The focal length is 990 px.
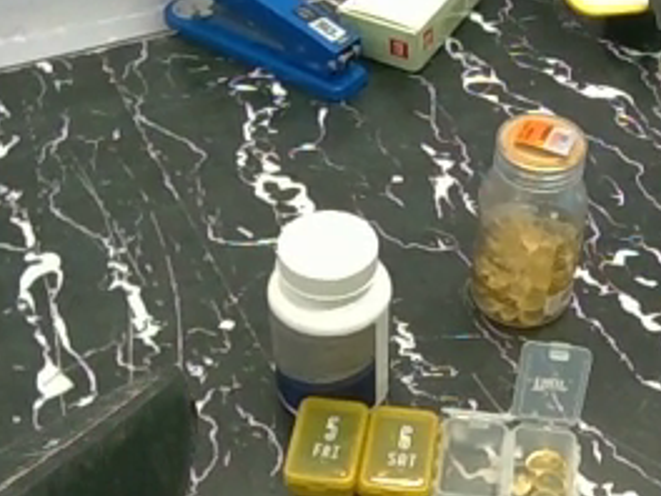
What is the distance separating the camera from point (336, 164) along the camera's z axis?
22.09 inches

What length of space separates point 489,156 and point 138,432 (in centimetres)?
45.1

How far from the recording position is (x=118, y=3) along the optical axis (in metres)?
0.674

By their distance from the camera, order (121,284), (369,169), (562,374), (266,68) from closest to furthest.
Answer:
(562,374) < (121,284) < (369,169) < (266,68)

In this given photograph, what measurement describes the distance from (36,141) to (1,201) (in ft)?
0.168

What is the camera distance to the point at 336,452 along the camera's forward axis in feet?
1.282

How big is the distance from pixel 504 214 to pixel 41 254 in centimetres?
23.5

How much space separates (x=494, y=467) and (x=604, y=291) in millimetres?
133

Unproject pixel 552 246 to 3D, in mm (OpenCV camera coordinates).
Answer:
(99, -1, 430)

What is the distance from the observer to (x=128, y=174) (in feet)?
1.834

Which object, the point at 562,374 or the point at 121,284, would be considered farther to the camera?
the point at 121,284

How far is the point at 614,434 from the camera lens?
41.9 cm

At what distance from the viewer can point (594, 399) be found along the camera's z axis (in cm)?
43.4

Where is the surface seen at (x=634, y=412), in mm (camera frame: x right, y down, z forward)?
(137, 74, 428)

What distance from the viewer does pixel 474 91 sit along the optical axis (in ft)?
2.007

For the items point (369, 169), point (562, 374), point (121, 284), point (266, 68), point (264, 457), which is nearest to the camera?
point (562, 374)

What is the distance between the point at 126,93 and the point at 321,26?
4.84 inches

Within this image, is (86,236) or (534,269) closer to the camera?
(534,269)

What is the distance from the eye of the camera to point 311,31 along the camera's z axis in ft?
1.946

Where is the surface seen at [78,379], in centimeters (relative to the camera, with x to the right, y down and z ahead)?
(-10.9, 5.9, 45.6)

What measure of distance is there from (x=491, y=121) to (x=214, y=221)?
17.9 cm

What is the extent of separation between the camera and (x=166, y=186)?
0.551m

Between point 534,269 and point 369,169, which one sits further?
point 369,169
